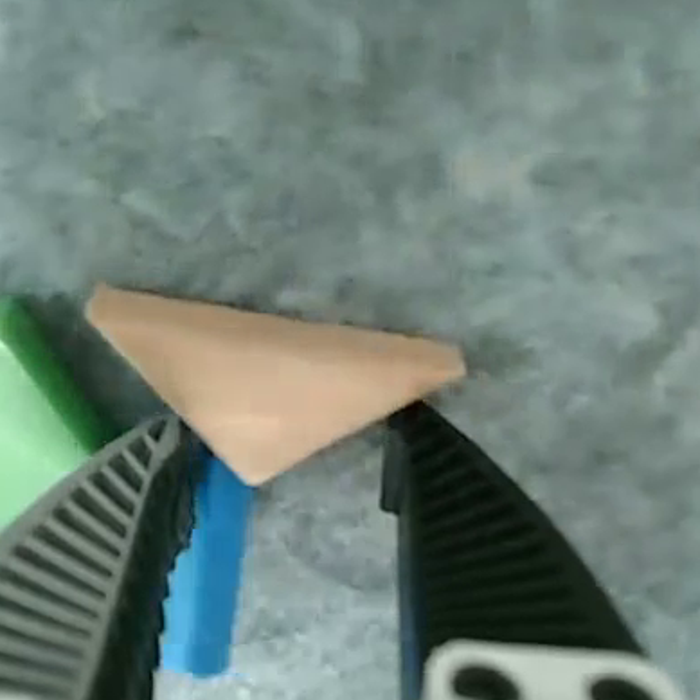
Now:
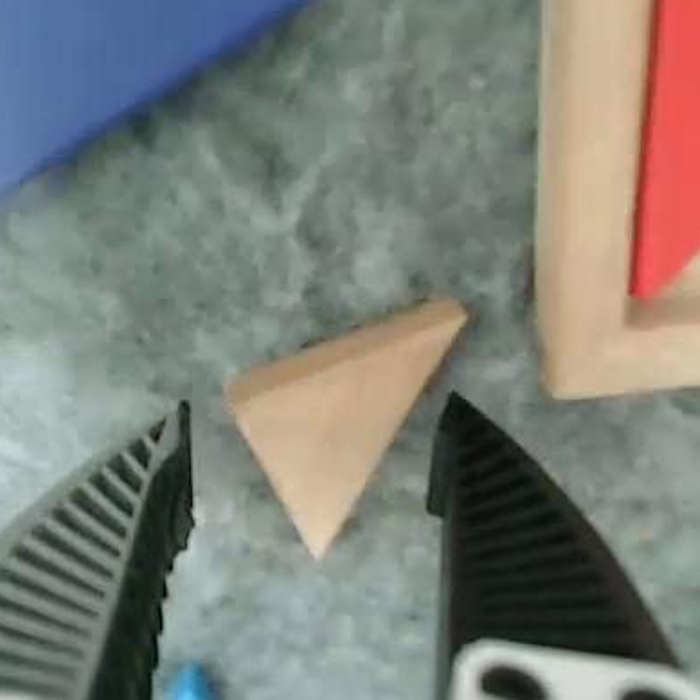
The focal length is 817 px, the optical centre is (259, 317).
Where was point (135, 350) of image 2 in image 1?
[350, 112]
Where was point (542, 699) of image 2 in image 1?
on the gripper
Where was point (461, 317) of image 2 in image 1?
moved
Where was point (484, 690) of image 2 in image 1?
on the gripper
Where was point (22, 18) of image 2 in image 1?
out of view
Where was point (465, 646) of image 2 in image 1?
on the gripper
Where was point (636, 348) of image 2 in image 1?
out of view
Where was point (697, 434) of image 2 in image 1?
out of view
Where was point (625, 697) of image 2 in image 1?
on the gripper
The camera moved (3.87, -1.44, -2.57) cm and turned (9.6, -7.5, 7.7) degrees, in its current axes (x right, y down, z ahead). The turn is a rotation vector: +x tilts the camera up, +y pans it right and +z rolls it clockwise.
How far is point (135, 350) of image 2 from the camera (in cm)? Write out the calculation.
Same point in image 1: (350, 112)
Lens distortion: small
Corrected for the turn = (350, 112) rotated by (-9.6, 7.5, -7.7) degrees = (437, 233)
Parallax in x = 437 - 135 = 302 px
Pixels from centre = 437 - 259 = 178 px
Depth = (focal length * move right - pixels from centre * move ahead) / parallax = (817 * 3.87 - 178 * (-2.57)) / 302 = (3161.79 - (-457.46)) / 302 = 3619.25 / 302 = 12.0 cm
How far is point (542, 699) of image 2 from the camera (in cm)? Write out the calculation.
Same point in image 1: it moves with the camera, so can't triangulate
Estimated depth: about 7.1 cm
